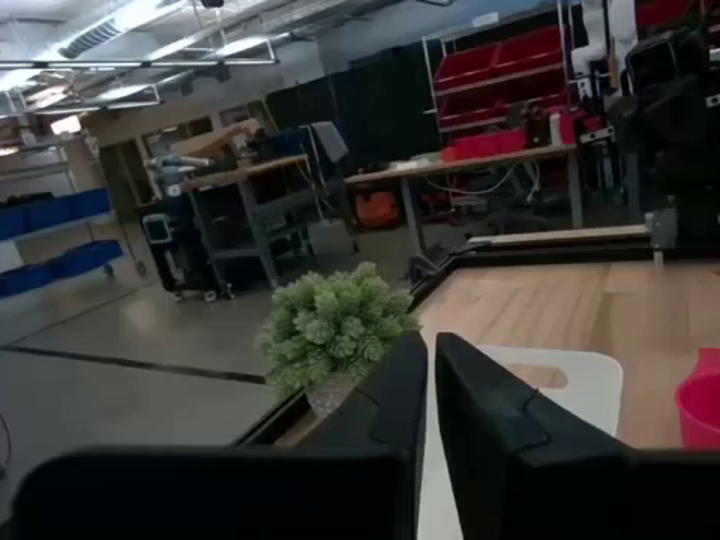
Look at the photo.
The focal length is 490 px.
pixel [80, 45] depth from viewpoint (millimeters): 5348
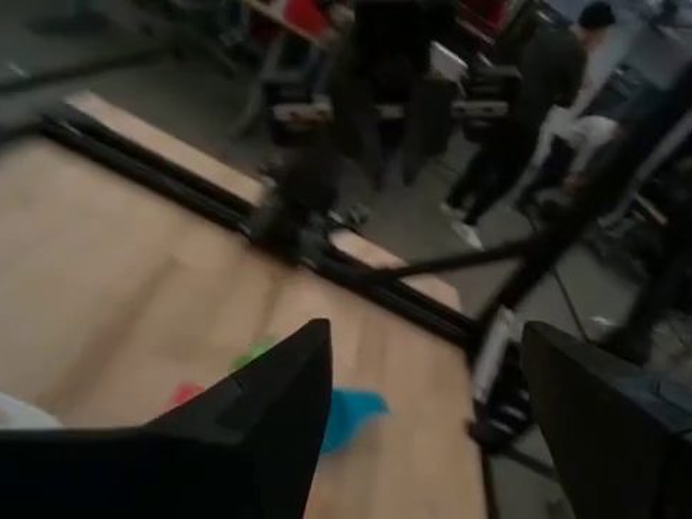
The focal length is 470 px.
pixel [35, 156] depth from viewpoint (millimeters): 669
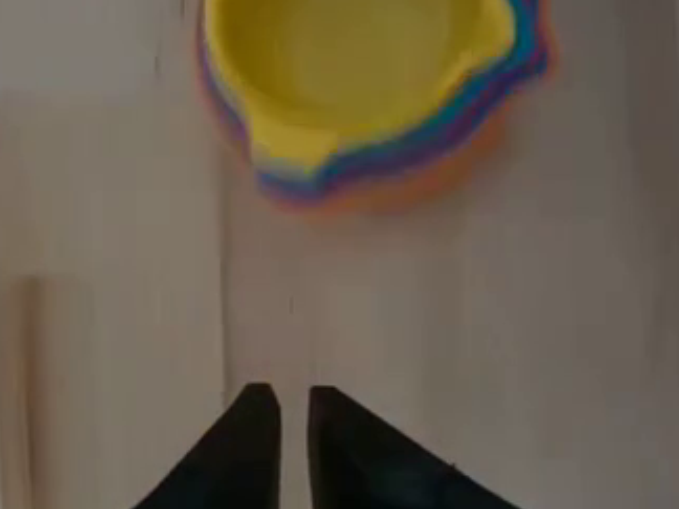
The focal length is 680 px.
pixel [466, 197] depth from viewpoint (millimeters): 223
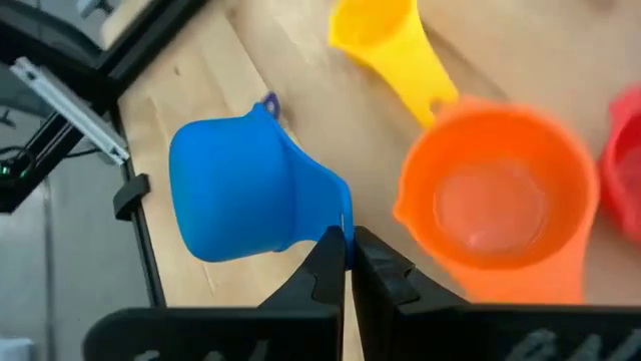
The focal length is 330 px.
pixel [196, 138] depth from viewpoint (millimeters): 134
